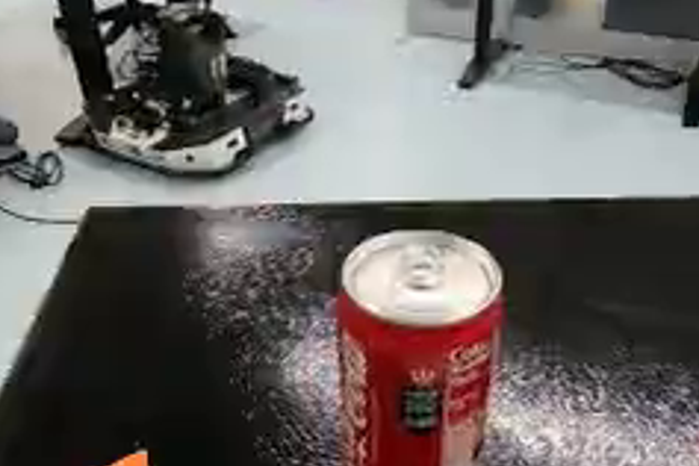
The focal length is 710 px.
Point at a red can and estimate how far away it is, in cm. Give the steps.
Pixel: (417, 305)
Opposite edges: (340, 374), (491, 374)
Size in the image = 491 - 340 = 151 px
Real size ≈ 5.3 cm
Distance from the camera = focal length × real size / size in the image = 710 × 5.3 / 151 = 24.9 cm
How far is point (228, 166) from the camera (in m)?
2.124
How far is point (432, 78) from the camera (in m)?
2.862
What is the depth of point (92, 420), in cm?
31.2
